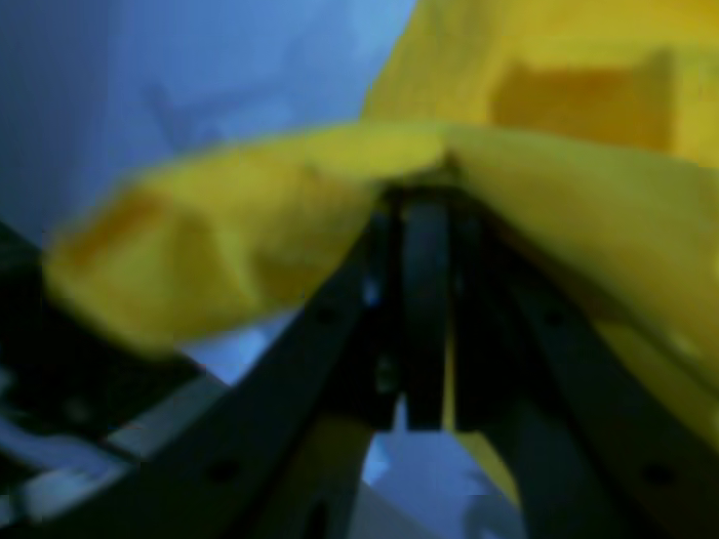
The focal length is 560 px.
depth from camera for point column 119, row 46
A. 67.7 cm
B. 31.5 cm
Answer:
B
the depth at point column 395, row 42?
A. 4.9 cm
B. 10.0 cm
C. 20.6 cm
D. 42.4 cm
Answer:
C
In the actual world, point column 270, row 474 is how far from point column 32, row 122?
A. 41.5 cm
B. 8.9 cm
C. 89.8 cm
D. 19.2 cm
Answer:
A
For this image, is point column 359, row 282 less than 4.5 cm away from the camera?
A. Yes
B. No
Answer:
B
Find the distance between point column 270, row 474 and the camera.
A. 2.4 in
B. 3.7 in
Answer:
A
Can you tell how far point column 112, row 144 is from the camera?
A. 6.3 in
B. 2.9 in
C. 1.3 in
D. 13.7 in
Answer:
D
